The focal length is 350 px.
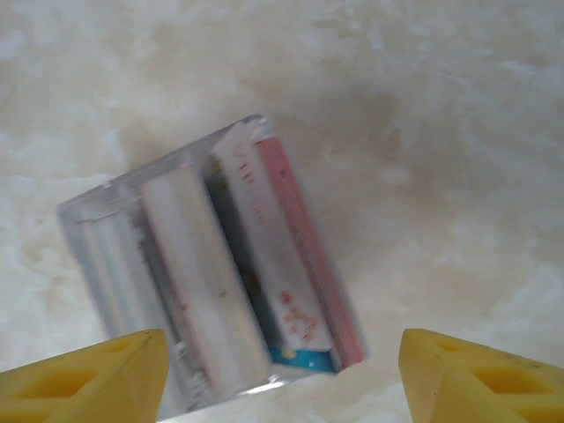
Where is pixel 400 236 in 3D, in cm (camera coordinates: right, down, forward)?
(6.6, 1.2, 19.4)

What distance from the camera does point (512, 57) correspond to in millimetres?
196

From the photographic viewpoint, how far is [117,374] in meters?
0.068

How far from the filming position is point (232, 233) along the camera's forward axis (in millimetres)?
142

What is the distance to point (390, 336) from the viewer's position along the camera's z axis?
0.192 meters

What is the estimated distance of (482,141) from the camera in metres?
0.195

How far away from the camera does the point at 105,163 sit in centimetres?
19.8

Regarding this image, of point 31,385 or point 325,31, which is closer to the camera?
point 31,385

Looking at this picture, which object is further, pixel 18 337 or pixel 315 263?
pixel 18 337

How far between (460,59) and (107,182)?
8.45 inches

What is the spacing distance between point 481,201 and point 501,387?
0.480 ft

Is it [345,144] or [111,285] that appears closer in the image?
[111,285]

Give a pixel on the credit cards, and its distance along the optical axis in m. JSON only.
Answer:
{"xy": [272, 256], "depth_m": 0.129}

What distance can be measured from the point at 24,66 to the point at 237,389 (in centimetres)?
21.6

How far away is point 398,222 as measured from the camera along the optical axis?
0.638ft

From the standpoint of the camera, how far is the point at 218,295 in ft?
0.415

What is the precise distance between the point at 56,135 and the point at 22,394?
179 millimetres

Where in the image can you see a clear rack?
[115, 239]

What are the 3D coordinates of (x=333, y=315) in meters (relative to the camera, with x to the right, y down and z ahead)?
(0.018, 0.034, 0.119)
